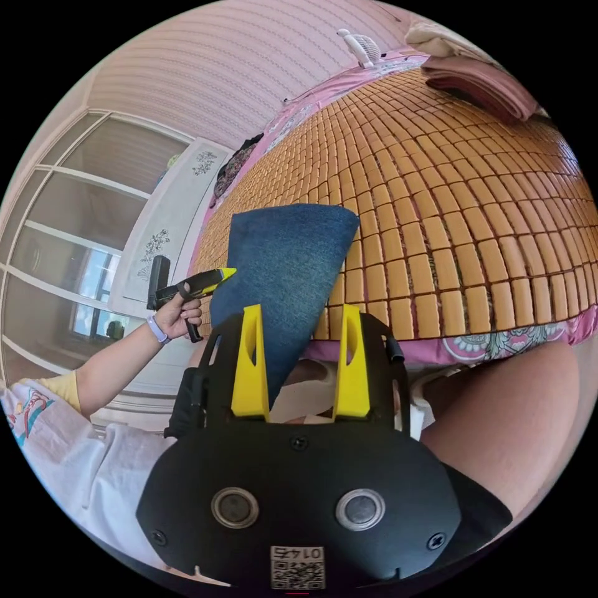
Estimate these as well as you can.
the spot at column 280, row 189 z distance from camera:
36.0 cm
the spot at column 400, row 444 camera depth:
4.0 cm
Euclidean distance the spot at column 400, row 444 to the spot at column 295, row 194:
36.9 cm
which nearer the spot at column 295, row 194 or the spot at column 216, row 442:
the spot at column 216, row 442
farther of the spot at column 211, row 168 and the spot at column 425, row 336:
the spot at column 211, row 168
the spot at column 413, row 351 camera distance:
12.7 cm
